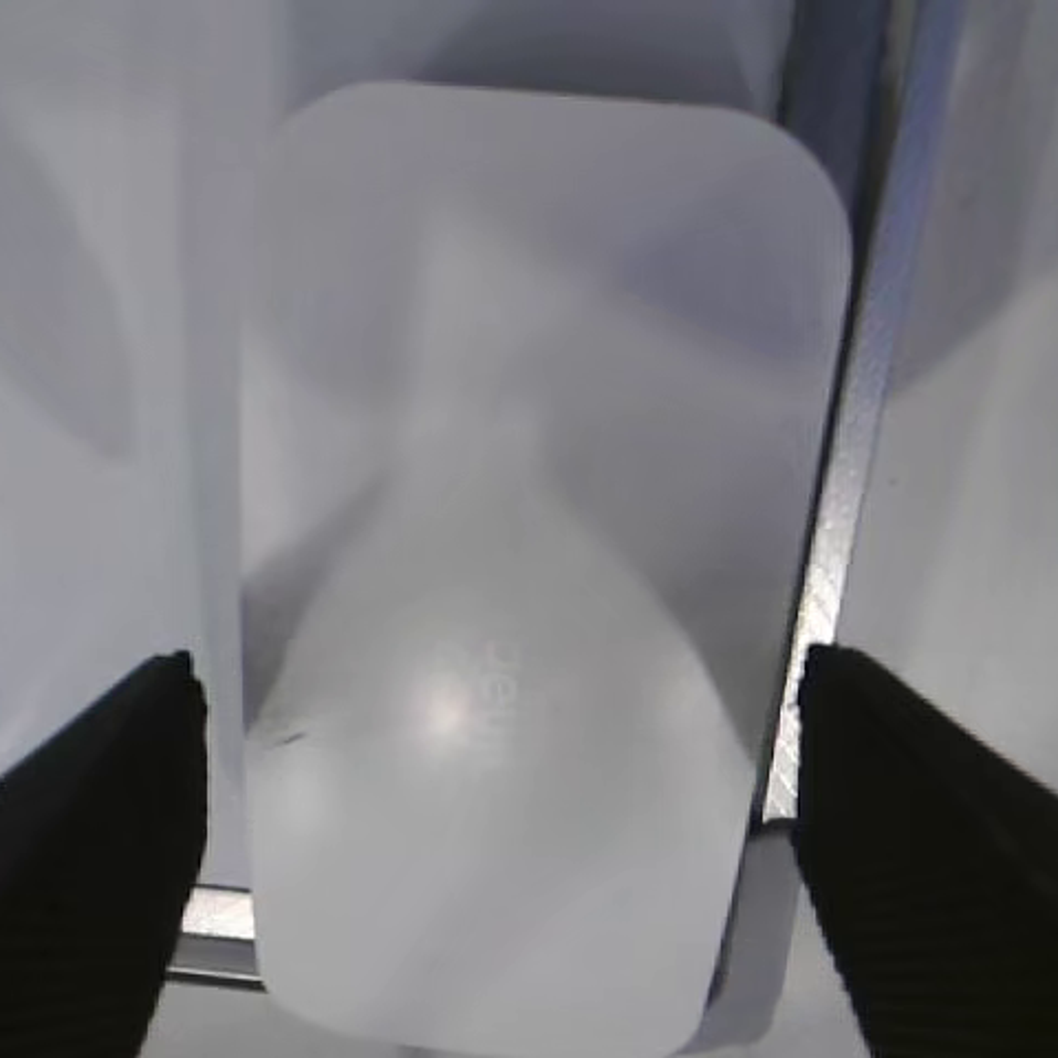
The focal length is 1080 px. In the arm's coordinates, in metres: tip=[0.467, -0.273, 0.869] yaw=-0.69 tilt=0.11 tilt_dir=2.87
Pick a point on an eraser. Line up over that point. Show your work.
Eraser: pixel (534, 554)
Where the gripper would land: (499, 680)
Error right in the picture ≈ 0.004 m
Error up in the picture ≈ 0.017 m
Picture right, in the arm's axes = (cos(yaw), sin(yaw)) = (cos(-0.69), sin(-0.69)) = (0.771, -0.637)
Picture up, in the arm's axes = (-sin(yaw), cos(yaw)) = (0.637, 0.771)
Move = error right * picture right + error up * picture up = 0.004 * (0.771, -0.637) + 0.017 * (0.637, 0.771) = (0.014, 0.011) m
New position = tip + move = (0.467, -0.273) + (0.014, 0.011) = (0.481, -0.262) m
Length of the move = sqrt(0.014^2 + 0.011^2) = 0.018 m
Lined up to begin with (within 0.02 m)? 0.018 < 0.02, so yes
